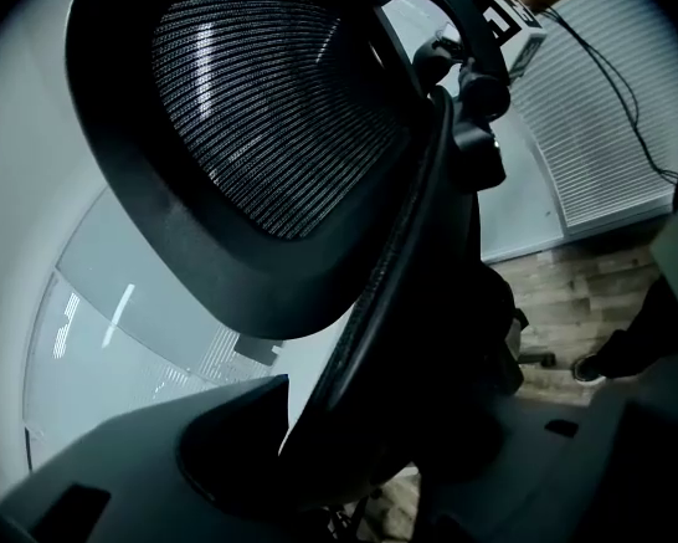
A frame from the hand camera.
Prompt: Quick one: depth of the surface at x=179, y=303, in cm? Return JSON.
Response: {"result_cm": 87}

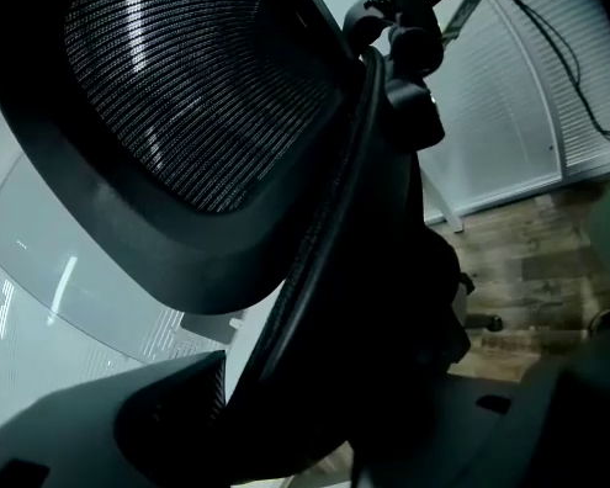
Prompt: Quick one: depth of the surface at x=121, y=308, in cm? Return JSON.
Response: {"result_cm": 54}

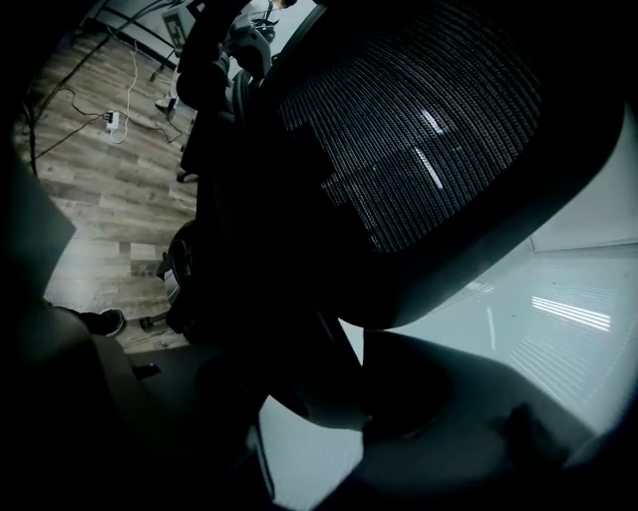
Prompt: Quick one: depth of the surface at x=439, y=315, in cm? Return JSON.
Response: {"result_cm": 79}

